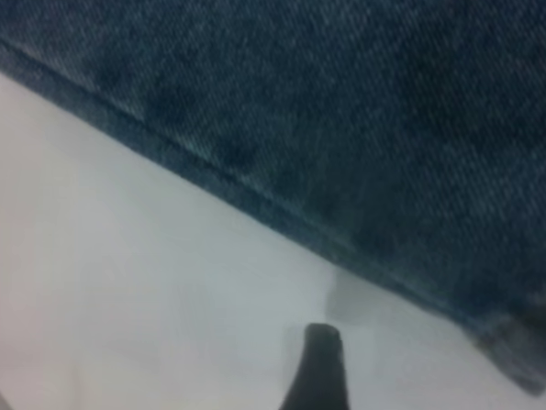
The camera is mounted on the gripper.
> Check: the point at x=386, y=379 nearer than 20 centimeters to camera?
yes
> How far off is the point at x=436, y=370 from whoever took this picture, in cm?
14.1 centimeters
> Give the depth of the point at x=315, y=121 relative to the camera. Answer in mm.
124 millimeters
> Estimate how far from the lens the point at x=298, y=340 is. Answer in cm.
14.8 centimeters
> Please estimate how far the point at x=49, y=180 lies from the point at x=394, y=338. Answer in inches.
4.1 inches
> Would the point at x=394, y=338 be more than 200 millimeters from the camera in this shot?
no
